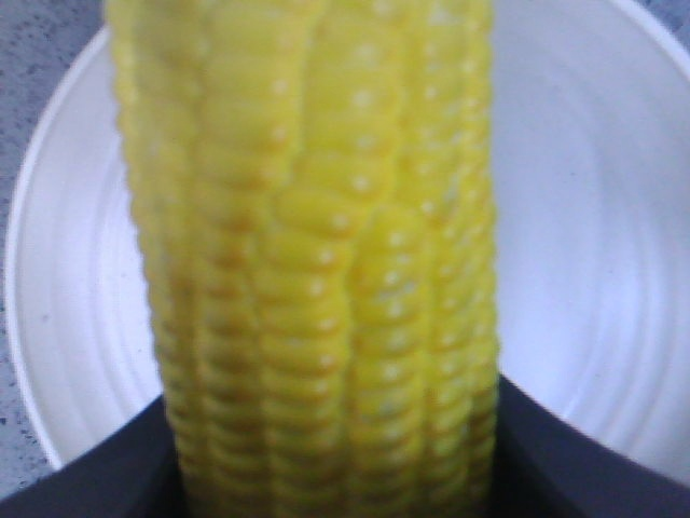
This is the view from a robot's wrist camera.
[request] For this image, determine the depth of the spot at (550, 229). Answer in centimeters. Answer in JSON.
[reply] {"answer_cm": 14.3}
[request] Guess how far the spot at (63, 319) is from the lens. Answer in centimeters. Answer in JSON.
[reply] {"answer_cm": 16.0}
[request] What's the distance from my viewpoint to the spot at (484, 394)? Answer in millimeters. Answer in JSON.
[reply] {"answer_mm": 77}
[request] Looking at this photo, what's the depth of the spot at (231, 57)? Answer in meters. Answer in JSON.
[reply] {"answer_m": 0.057}
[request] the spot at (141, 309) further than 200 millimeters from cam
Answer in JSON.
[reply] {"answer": false}
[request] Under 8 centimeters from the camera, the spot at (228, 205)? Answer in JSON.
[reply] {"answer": true}
